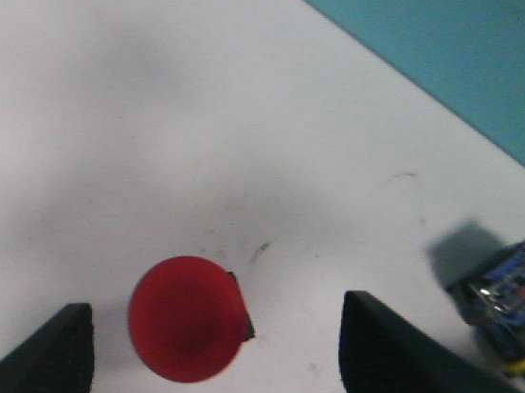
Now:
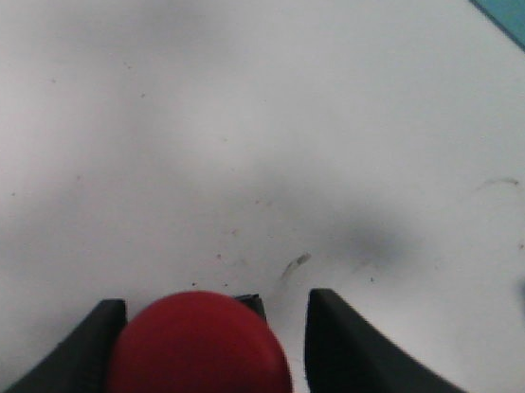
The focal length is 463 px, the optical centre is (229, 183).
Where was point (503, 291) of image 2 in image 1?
[413, 254]
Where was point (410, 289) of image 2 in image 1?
[345, 260]
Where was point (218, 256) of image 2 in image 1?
[201, 250]
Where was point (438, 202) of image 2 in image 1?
[359, 194]
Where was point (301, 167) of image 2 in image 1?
[258, 178]
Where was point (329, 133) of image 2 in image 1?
[276, 152]
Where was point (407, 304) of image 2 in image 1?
[344, 271]
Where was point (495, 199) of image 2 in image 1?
[400, 188]
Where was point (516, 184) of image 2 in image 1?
[415, 175]
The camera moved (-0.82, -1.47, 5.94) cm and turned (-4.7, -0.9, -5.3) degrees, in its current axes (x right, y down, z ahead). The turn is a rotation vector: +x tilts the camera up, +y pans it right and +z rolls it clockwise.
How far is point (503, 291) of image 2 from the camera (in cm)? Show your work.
In image 1: (413, 254)
Lens distortion: small
With the camera's turn undone = (413, 254) rotated by (4.7, 0.9, 5.3) degrees = (414, 233)
Parallax in x = 414 − 503 = -89 px
Pixels from centre = 414 − 229 = 185 px
Depth = (focal length × move right − pixels from centre × move ahead) ÷ parallax = (463 × (-0.82) − 185 × 5.94) ÷ (-89) = (-379.66 − 1098.9) ÷ (-89) = -1478.56 ÷ (-89) = 16.6 cm
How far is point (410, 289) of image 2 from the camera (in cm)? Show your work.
In image 1: (345, 260)
Lens distortion: small
With the camera's turn undone = (345, 260) rotated by (4.7, 0.9, 5.3) degrees = (346, 232)
Parallax in x = 346 − 410 = -64 px
Pixels from centre = 346 − 229 = 117 px
Depth = (focal length × move right − pixels from centre × move ahead) ÷ parallax = (463 × (-0.82) − 117 × 5.94) ÷ (-64) = (-379.66 − 694.98) ÷ (-64) = -1074.64 ÷ (-64) = 16.8 cm
